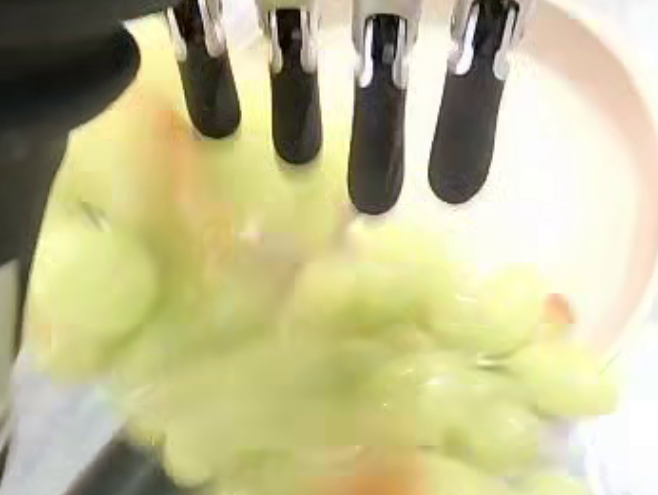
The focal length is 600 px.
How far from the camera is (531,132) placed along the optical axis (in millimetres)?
236

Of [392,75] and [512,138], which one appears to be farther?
[512,138]

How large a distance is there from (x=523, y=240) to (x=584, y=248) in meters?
0.02

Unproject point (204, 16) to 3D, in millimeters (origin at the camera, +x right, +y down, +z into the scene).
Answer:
(-26, -48, 122)

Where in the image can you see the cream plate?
[615, 124]

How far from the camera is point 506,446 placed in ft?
0.38

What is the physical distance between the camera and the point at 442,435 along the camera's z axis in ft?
0.38

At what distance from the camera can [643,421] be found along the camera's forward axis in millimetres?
210

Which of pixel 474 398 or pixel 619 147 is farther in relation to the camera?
pixel 619 147

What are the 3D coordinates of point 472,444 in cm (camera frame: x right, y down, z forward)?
(2.7, 3.7, 11.6)

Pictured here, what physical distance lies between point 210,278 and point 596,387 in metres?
0.08

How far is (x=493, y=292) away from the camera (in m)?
0.13

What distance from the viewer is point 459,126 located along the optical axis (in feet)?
0.41

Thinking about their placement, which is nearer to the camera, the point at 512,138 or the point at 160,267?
the point at 160,267

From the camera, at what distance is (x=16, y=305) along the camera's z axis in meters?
0.07

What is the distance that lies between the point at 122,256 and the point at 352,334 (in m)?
0.04

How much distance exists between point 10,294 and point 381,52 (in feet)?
0.27

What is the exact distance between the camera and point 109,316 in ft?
0.34
